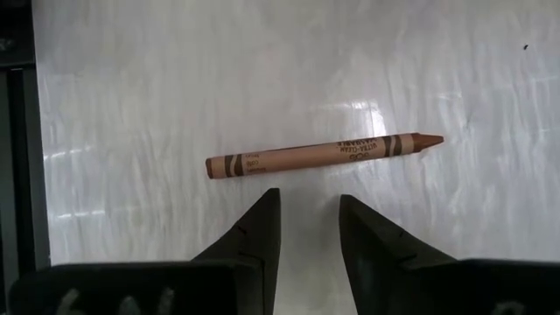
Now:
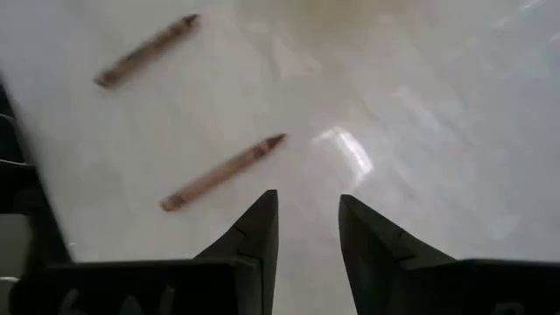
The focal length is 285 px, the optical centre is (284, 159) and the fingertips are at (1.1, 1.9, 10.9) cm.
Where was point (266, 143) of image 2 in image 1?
[411, 139]
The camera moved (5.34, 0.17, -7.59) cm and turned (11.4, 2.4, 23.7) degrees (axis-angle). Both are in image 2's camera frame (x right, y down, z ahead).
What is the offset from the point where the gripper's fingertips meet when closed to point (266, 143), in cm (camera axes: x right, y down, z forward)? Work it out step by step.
Match in image 1: (411, 139)
Lens distortion: small
Corrected for the turn = (411, 139) rotated by (-11.4, -2.4, -23.7) degrees = (389, 148)
Disparity in x = 389 − 266 = 123 px
Pixels from centre = 389 − 284 = 105 px
Depth = (focal length × move right − pixels from centre × move ahead) ÷ disparity = (285 × 5.34 − 105 × (-7.59)) ÷ 123 = (1521.9 − (-796.95)) ÷ 123 = 2318.85 ÷ 123 = 18.9 cm
Right of the camera = (x − centre x) × depth ÷ focal length = (266 − 284) × 18.9 ÷ 285 = -1.2 cm
Down from the camera = (y − centre y) × depth ÷ focal length = (143 − 159) × 18.9 ÷ 285 = -1.1 cm
Offset = (right, down, depth) − fingertips = (-1.2, -1.1, 18.9) − (1.1, 1.9, 10.9) = (-2.3, -3.0, 8.0) cm
Between the fingers? no
